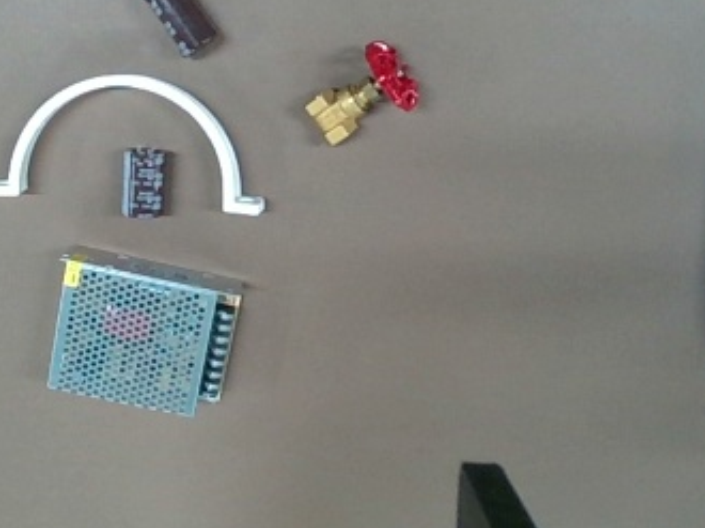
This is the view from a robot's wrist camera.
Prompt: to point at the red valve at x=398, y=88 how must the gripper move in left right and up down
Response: right: 9.7 centimetres, up: 9.8 centimetres

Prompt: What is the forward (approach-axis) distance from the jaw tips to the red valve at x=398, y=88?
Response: about 38.8 centimetres

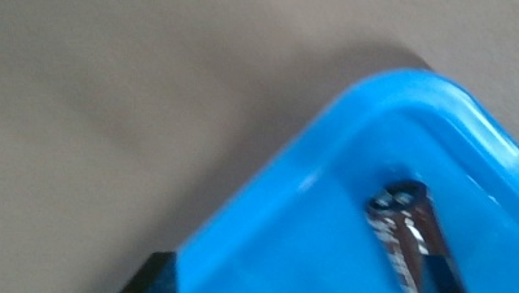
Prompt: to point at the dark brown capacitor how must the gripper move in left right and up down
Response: right: 4.0 centimetres, up: 0.8 centimetres

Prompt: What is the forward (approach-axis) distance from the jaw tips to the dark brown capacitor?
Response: about 4.5 centimetres

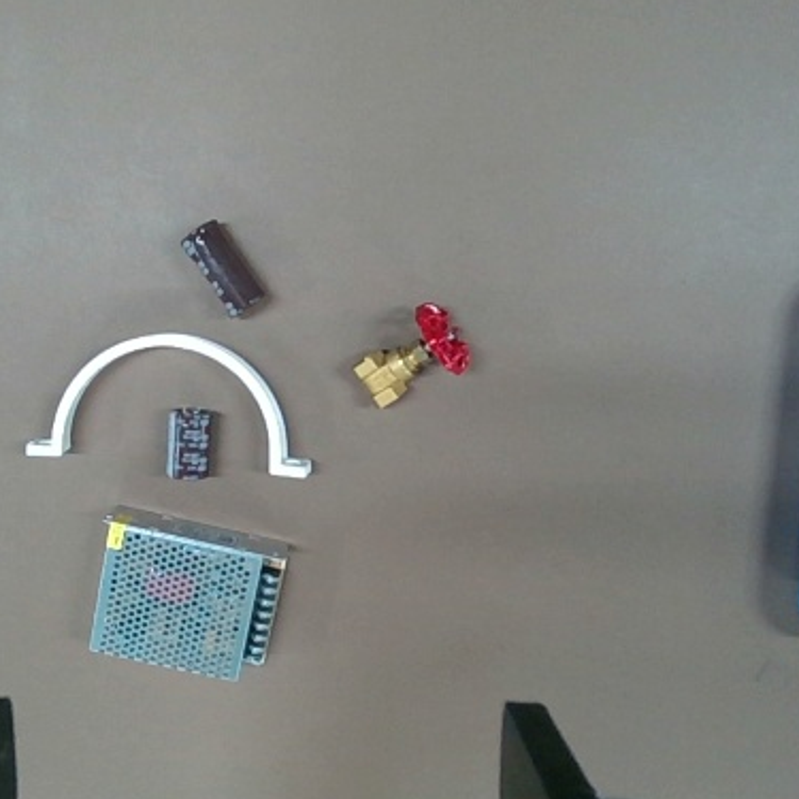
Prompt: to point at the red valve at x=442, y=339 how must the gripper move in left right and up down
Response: right: 9.5 centimetres, up: 9.1 centimetres

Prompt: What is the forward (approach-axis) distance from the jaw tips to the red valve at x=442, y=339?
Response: about 37.6 centimetres

